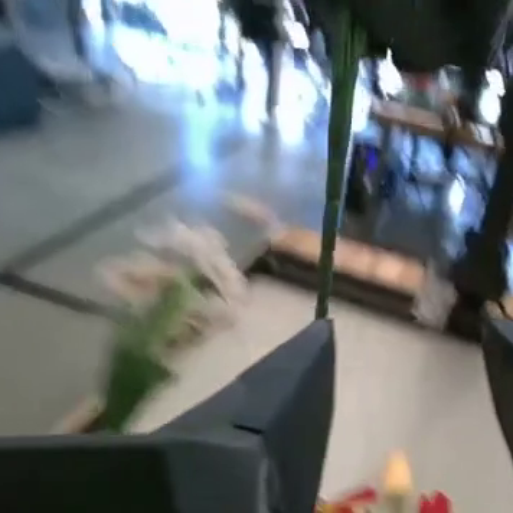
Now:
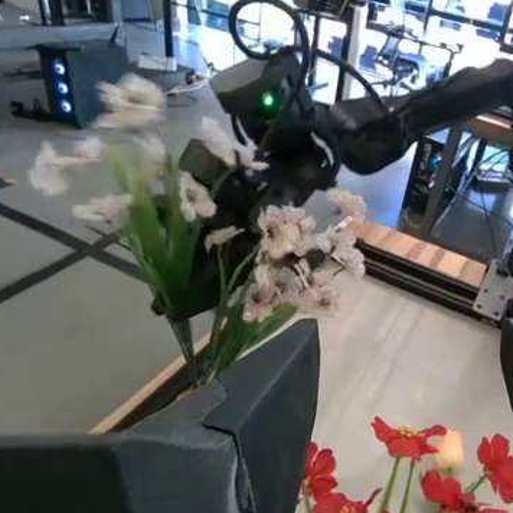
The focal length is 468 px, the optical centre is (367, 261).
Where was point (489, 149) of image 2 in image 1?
[423, 147]
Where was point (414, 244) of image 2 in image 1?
[349, 250]
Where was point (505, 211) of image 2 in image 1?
[442, 206]
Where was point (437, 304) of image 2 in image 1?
[376, 313]
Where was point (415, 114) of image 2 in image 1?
moved
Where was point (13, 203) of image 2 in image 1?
out of view
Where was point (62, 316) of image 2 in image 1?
out of view
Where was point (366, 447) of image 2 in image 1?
hidden
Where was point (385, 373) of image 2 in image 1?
hidden
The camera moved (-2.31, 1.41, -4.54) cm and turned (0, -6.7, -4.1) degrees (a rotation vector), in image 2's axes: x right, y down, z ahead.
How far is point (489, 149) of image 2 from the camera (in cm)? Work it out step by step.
Match in image 1: (423, 147)
Lens distortion: small
With the camera's turn undone = (423, 147) rotated by (0, 6.7, 4.1) degrees = (488, 151)
Parallax in y = 151 - 149 = 2 px, too small to triangulate
Depth ≈ 335.6 cm
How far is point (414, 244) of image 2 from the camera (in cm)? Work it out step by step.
Match in image 1: (349, 250)
Lens distortion: small
With the camera's turn undone = (349, 250) rotated by (0, 6.7, 4.1) degrees = (405, 251)
Parallax in x = 405 - 414 = -9 px, too small to triangulate
Depth ≈ 97.0 cm
